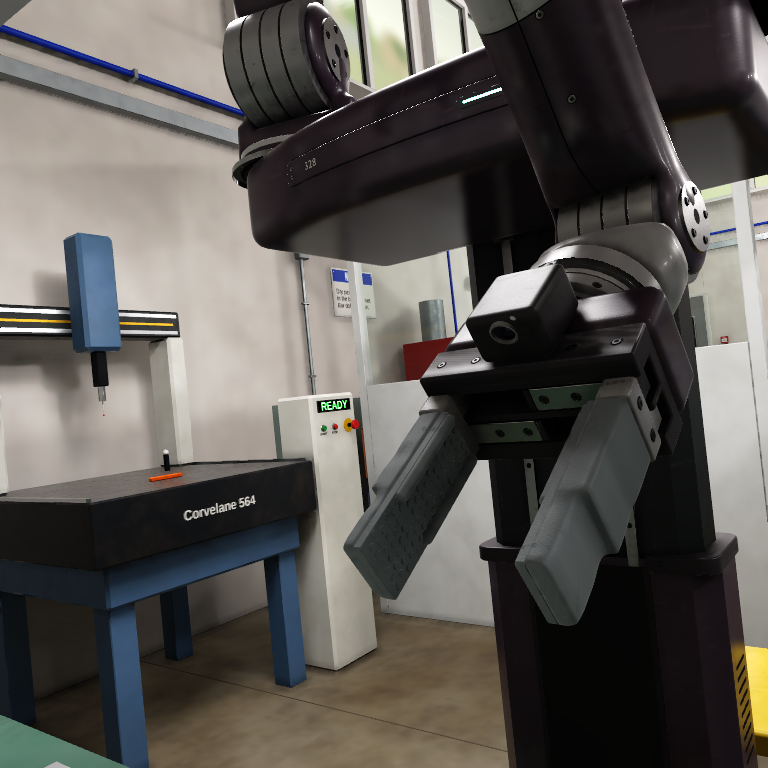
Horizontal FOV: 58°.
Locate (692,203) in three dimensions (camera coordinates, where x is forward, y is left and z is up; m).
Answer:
(0.349, -0.155, 0.090)

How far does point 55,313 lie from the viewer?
9.028ft

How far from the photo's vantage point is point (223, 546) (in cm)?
246.0

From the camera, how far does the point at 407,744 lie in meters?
2.166

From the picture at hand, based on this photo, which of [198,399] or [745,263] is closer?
[745,263]

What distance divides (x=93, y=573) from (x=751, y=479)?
7.369ft

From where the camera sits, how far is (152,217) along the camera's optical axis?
348.0 centimetres

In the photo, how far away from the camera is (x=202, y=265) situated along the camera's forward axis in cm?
370.4

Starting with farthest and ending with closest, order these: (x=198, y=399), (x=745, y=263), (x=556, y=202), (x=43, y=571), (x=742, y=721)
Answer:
(x=198, y=399) → (x=745, y=263) → (x=43, y=571) → (x=742, y=721) → (x=556, y=202)

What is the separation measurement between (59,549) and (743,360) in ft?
7.812

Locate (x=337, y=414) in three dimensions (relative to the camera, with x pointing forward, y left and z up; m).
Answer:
(2.939, 0.196, -0.129)

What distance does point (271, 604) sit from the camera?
2.733 metres

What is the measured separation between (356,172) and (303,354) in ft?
12.334

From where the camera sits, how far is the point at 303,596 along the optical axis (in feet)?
9.464

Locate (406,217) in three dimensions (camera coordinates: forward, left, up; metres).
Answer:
(0.604, -0.020, 0.145)

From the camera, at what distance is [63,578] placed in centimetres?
224.3

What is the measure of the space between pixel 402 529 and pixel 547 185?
20.1cm

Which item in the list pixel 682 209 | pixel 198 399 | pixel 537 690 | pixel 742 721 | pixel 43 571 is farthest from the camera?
pixel 198 399

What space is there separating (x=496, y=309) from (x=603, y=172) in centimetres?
12.0

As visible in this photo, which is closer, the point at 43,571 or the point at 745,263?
the point at 43,571

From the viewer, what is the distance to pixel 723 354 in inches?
99.51

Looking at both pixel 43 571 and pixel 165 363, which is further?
pixel 165 363

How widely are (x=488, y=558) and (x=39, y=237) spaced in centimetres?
288.0
